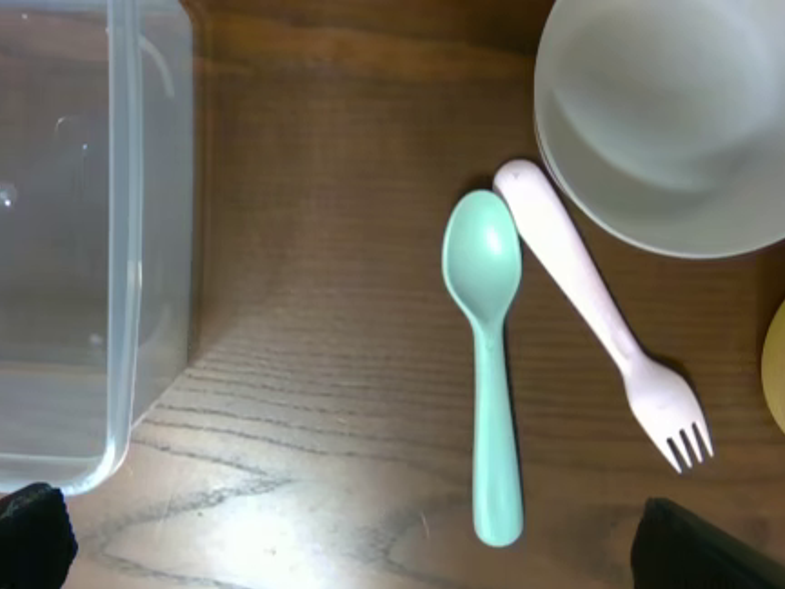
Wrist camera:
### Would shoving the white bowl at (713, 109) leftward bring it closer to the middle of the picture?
yes

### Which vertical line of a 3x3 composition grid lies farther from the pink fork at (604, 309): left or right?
left

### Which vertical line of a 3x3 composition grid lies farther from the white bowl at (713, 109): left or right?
left

